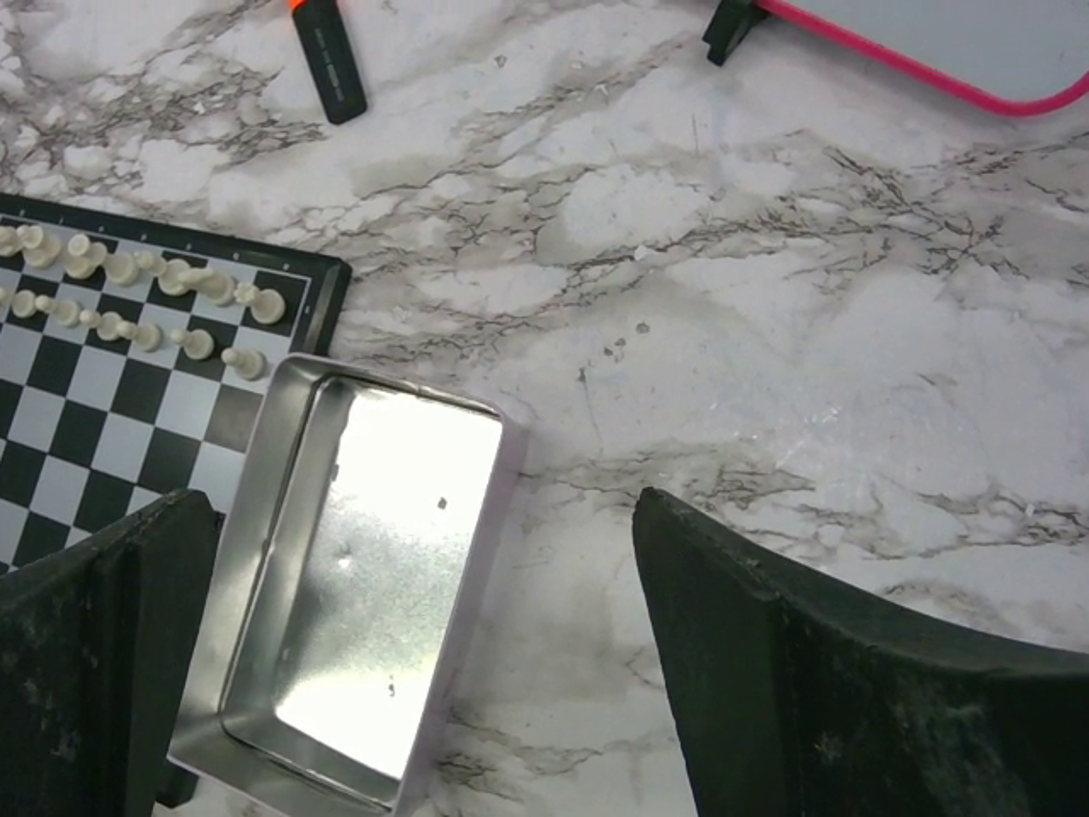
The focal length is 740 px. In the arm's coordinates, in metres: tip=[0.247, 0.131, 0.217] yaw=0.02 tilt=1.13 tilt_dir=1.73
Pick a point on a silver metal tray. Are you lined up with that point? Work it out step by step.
Silver metal tray: pixel (385, 458)
Where the gripper would land if it went straight down: (563, 551)
Gap right in the image ~ -0.085 m
Gap up in the image ~ 0.047 m
Image right, in the arm's axes = (cos(yaw), sin(yaw)) = (cos(0.02), sin(0.02)) = (1.000, 0.020)
Image up, in the arm's axes = (-sin(yaw), cos(yaw)) = (-0.020, 1.000)
Move = gap right * image right + gap up * image up = -0.085 * (1.000, 0.020) + 0.047 * (-0.020, 1.000) = (-0.086, 0.045) m
Target = tip + move = (0.247, 0.131) + (-0.086, 0.045) = (0.161, 0.176) m
Distance to move = sqrt((-0.086)**2 + 0.045**2) = 0.097 m
Lined up (within 0.02 m)? 0.097 >= 0.02, so no
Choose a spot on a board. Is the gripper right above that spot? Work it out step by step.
Board: pixel (48, 424)
Where the gripper would land if it went straight down: (563, 551)
Gap right in the image ~ -0.281 m
Gap up in the image ~ 0.074 m
Image right, in the arm's axes = (cos(yaw), sin(yaw)) = (cos(0.02), sin(0.02)) = (1.000, 0.020)
Image up, in the arm's axes = (-sin(yaw), cos(yaw)) = (-0.020, 1.000)
Move = gap right * image right + gap up * image up = -0.281 * (1.000, 0.020) + 0.074 * (-0.020, 1.000) = (-0.282, 0.068) m
Target = tip + move = (0.247, 0.131) + (-0.282, 0.068) = (-0.035, 0.199) m
Distance to move = sqrt((-0.282)**2 + 0.068**2) = 0.290 m
Lined up (within 0.02 m)? 0.290 >= 0.02, so no
